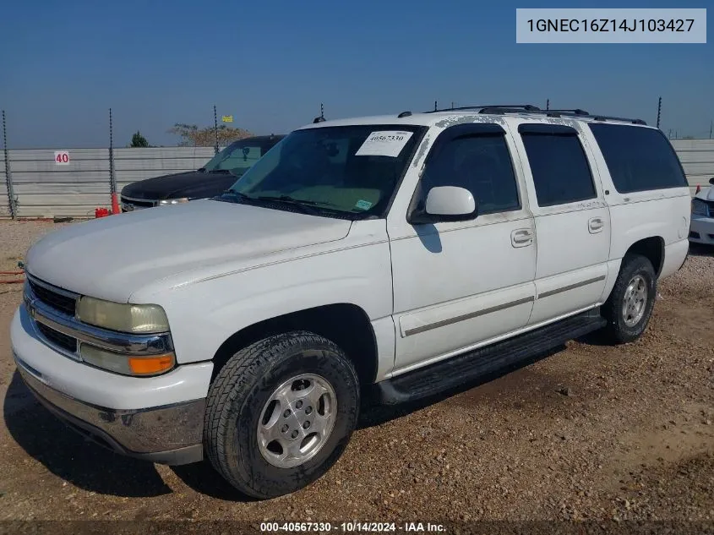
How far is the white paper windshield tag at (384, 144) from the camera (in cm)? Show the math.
Edges: (355, 155), (412, 132)
Real span ≈ 37.6 cm
Span in the image = √((412 − 355)² + (155 − 132)²) = 61 px
Focal length ≈ 620 px
Distance from the camera = focal length × real span / span in the image = 620 × 37.6 / 61 = 382.2 cm
